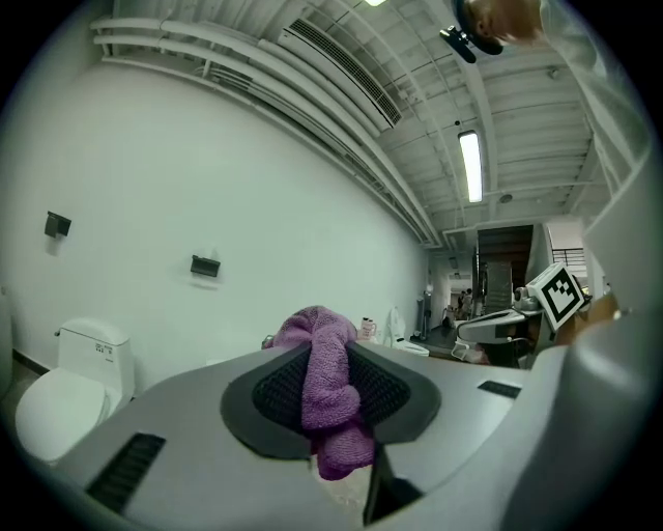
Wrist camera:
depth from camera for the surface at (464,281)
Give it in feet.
Approx. 13.8 feet.
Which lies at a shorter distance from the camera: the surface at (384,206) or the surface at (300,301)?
The surface at (300,301).
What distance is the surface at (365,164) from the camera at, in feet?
Approx. 5.5 feet.
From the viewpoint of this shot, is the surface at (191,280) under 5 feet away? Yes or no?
Yes.
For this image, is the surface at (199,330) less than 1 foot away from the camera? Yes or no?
No.
